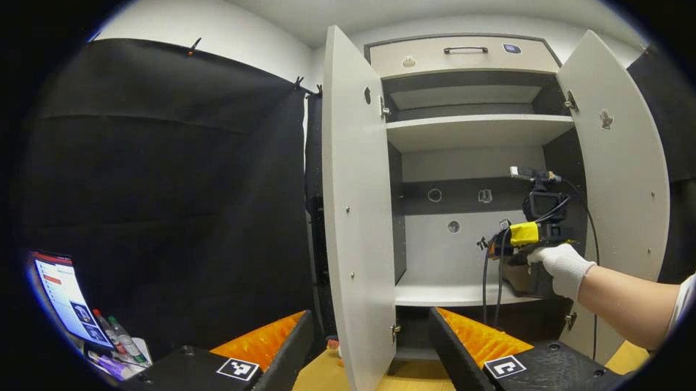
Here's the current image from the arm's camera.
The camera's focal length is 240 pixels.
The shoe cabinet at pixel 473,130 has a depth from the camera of 50.9cm.
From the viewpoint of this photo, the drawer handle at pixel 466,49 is 45.7cm away.
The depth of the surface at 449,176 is 70.8cm.
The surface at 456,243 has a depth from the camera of 68.6cm.
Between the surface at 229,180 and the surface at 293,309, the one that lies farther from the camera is the surface at 293,309.
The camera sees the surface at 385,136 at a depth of 51.7cm.
